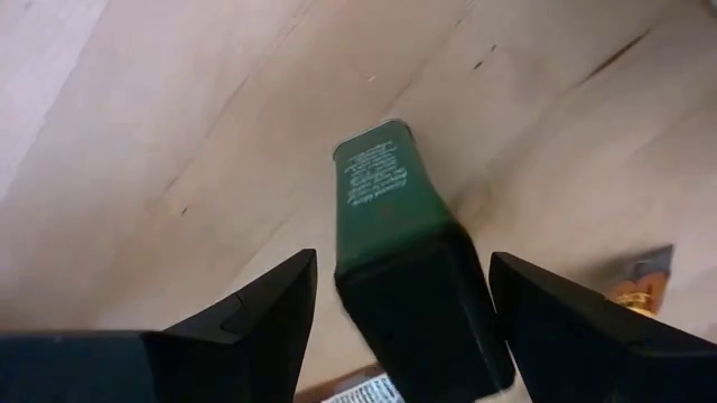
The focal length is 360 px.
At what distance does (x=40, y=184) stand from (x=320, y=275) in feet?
0.402

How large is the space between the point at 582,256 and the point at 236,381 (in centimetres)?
18.5

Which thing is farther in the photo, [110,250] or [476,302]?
[110,250]

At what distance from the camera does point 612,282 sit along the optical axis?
193 mm

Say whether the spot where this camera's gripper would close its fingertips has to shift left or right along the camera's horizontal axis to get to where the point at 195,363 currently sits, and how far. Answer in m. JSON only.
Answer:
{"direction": "left", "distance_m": 0.031}

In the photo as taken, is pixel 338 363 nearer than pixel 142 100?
No

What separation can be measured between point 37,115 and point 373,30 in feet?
0.416

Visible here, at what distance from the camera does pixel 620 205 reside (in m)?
0.172

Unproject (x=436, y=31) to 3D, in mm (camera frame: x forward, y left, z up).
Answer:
(128, -26, 62)

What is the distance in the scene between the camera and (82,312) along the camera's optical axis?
180 millimetres

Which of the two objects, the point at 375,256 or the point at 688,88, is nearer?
the point at 375,256

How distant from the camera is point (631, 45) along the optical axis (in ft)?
0.445

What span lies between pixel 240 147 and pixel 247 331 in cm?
9.8

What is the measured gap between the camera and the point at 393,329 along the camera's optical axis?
3.22 inches

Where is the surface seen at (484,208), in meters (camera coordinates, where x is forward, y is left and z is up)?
(0.166, -0.056, -0.001)

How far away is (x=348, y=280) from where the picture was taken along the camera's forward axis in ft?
0.246

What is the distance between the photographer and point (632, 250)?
18.6 centimetres

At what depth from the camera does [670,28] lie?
0.438ft

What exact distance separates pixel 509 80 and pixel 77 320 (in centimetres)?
23.2

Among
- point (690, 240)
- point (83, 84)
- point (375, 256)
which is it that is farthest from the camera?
point (690, 240)

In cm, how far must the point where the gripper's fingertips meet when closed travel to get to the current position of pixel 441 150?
6.3

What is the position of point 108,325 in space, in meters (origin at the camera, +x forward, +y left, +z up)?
(0.185, 0.131, -0.062)

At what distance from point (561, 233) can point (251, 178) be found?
149mm

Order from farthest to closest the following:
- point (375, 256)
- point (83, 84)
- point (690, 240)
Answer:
point (690, 240) → point (83, 84) → point (375, 256)

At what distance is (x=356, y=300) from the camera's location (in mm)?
77

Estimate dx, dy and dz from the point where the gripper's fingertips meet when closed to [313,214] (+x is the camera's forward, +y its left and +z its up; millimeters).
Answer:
(51, 32, 15)

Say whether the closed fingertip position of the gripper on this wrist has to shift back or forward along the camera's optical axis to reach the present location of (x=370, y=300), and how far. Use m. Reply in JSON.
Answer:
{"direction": "back", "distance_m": 0.033}
